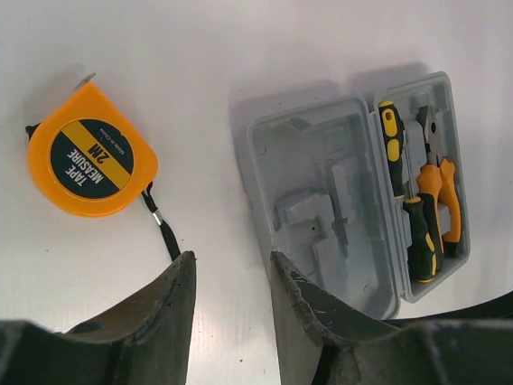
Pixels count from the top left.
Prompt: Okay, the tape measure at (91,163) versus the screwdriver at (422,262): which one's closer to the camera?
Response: tape measure

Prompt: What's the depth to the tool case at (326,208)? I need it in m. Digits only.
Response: 0.275

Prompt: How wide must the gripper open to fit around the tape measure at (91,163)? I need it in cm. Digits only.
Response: 5.7

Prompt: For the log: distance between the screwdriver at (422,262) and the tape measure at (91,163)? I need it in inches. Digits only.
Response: 12.0

